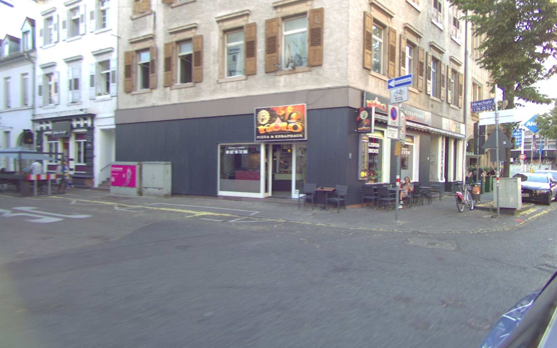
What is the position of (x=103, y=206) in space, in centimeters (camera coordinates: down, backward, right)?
(118, -1127, -672)

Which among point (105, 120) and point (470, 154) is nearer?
point (105, 120)

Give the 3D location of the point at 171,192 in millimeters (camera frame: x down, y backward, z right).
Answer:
(855, -14267, -5187)

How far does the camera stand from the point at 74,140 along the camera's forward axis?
1829 cm

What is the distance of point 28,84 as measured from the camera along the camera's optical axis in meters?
20.2

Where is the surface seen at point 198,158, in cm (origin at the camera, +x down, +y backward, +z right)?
(-69, -1344, -363)

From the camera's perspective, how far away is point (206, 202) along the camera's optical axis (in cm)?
1210

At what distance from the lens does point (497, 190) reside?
10646mm

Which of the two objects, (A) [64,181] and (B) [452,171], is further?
(B) [452,171]

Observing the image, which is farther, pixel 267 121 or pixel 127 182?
pixel 127 182

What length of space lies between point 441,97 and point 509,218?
865 centimetres

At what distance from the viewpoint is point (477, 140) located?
44.0ft

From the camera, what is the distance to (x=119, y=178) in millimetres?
14983

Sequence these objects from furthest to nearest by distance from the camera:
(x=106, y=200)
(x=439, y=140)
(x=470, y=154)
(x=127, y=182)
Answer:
(x=470, y=154), (x=439, y=140), (x=127, y=182), (x=106, y=200)

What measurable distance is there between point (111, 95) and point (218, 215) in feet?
37.8

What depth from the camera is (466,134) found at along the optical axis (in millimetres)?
18022

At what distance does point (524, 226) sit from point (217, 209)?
30.4 ft

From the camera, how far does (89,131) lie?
56.2 ft

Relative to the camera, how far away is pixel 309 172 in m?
11.2

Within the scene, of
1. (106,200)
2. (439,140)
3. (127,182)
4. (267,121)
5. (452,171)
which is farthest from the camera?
(452,171)

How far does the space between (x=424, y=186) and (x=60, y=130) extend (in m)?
20.6

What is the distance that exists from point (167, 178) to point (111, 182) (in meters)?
3.60

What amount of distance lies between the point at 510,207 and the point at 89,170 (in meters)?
20.4
